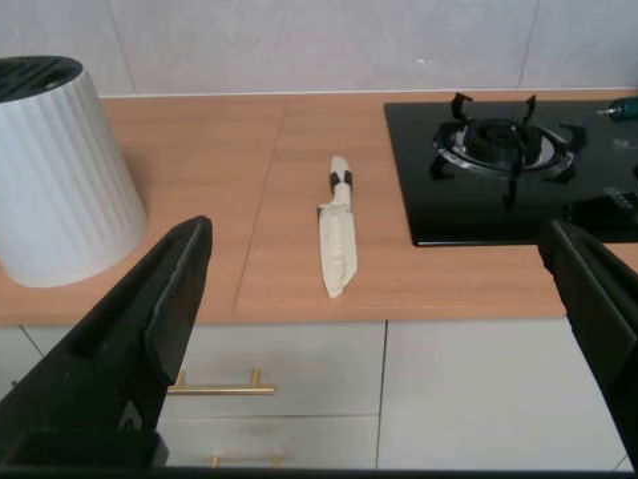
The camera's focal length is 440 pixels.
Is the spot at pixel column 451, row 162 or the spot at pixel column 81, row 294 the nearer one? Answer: spot at pixel column 81, row 294
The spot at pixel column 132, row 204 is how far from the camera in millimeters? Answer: 506
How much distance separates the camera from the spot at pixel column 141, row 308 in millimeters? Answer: 89
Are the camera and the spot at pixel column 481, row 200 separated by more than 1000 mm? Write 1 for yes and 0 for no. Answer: 0
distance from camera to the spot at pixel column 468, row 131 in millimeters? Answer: 644
